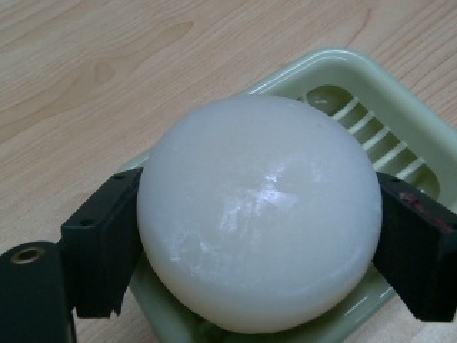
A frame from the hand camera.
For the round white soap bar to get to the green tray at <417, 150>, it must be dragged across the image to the right.
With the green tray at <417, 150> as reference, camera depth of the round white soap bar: closer.
